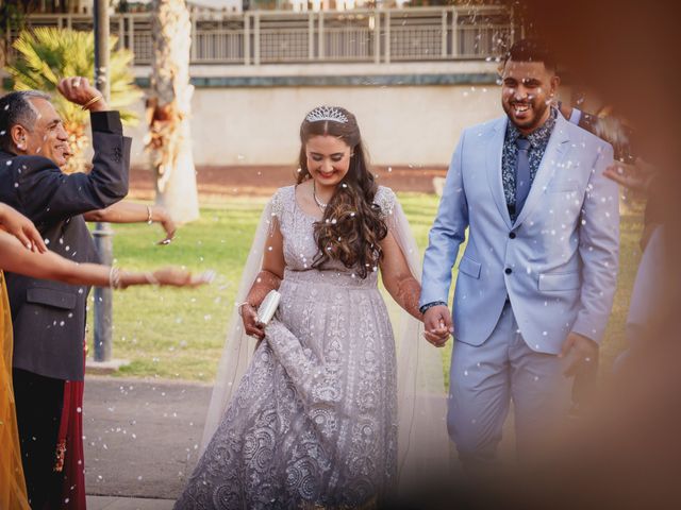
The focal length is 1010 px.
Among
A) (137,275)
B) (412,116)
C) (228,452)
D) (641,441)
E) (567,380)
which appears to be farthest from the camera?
(412,116)

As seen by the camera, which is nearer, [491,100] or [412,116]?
[491,100]

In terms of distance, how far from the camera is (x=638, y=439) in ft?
1.57

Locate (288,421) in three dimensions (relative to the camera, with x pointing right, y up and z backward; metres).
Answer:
(-0.19, -0.61, -3.73)

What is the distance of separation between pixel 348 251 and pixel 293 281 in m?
0.29

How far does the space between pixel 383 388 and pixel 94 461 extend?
1.92 metres

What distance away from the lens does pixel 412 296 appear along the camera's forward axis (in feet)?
12.7

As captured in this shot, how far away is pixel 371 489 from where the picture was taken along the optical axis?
3639 millimetres

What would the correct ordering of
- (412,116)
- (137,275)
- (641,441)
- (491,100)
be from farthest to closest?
(412,116), (491,100), (137,275), (641,441)

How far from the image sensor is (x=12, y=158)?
336 cm

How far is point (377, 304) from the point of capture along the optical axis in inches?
156

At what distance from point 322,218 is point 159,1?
12737 millimetres

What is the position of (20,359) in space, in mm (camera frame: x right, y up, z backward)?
(-1067, -350, -3381)

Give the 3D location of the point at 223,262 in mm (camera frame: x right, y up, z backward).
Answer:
(-1485, -102, -12914)

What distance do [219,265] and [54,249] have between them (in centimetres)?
921

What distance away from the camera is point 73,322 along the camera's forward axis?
11.7ft

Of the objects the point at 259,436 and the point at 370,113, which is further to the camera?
the point at 370,113

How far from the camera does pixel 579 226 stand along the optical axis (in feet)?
10.7

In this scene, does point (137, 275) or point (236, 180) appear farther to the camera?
point (236, 180)

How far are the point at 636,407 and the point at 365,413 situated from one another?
3.29 meters

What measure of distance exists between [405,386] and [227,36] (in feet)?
69.9

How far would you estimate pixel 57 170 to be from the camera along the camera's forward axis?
3389mm

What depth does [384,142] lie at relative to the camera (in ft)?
70.5
